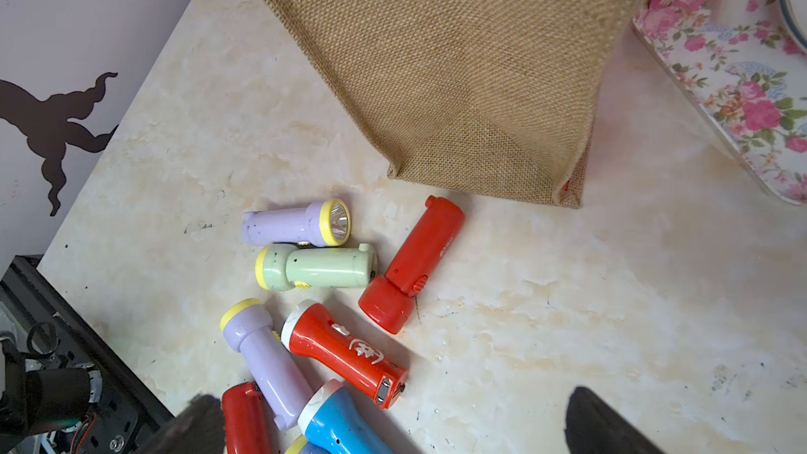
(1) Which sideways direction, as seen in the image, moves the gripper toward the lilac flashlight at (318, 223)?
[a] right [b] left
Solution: [b] left
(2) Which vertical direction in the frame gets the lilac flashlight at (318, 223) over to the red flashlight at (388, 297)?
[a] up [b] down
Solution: [b] down
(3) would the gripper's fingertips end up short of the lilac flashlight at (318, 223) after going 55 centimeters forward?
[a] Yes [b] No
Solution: [b] No
